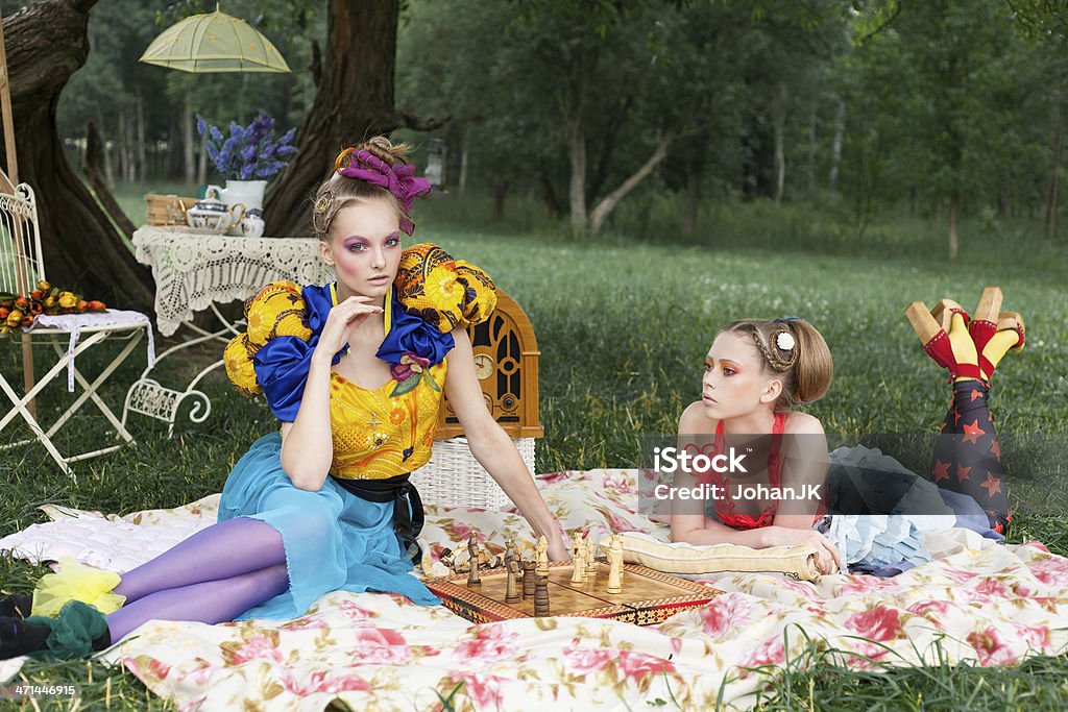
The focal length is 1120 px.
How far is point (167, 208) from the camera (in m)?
6.383
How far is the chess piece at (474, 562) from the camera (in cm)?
349.2
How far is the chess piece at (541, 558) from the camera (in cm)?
326.8
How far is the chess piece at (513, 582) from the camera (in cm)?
334.4
